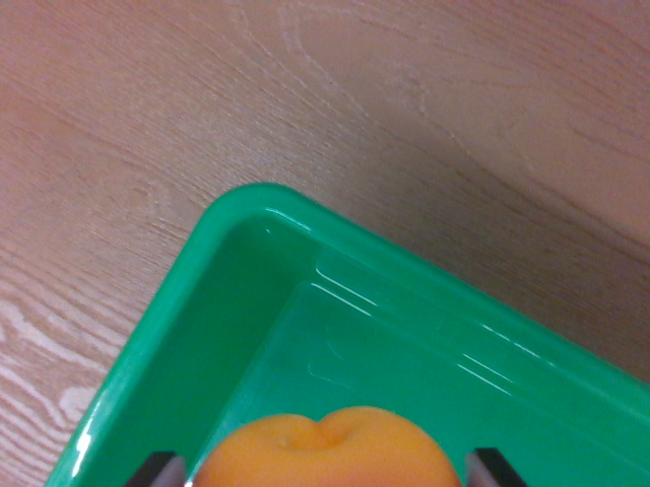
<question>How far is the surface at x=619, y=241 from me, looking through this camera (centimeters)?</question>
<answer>approx. 33.7 cm</answer>
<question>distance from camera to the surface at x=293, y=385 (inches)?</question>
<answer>approx. 13.5 in</answer>
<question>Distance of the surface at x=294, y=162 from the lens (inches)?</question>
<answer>approx. 13.8 in</answer>
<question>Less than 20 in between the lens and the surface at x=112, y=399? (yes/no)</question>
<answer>yes</answer>
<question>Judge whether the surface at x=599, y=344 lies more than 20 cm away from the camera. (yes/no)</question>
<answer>yes</answer>
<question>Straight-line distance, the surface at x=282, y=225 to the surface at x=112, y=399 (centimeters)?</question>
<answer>approx. 8.6 cm</answer>
